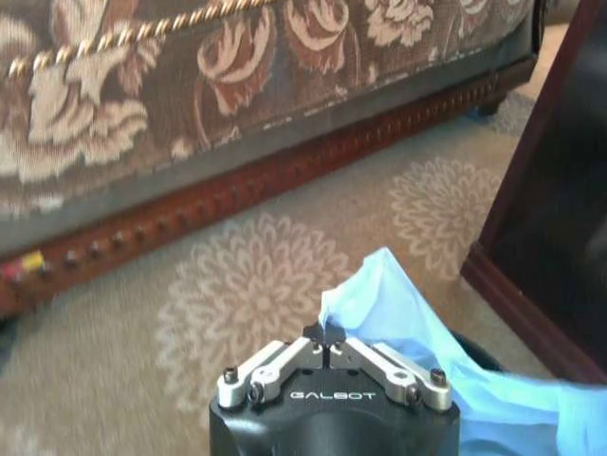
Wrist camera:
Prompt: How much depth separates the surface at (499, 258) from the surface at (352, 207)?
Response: Subtracting the depth of the surface at (499, 258) from that of the surface at (352, 207) gives 215 mm.

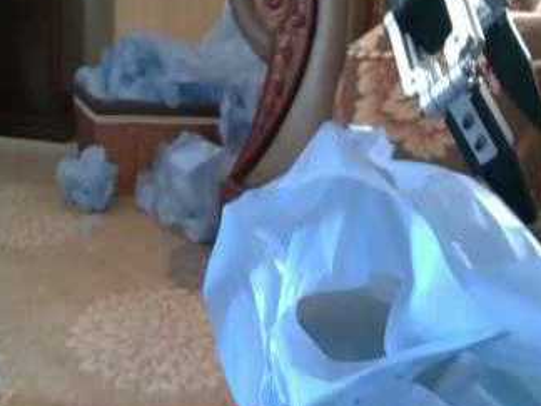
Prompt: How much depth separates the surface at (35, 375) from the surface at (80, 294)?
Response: Subtracting the depth of the surface at (35, 375) from that of the surface at (80, 294) gives 241 mm.

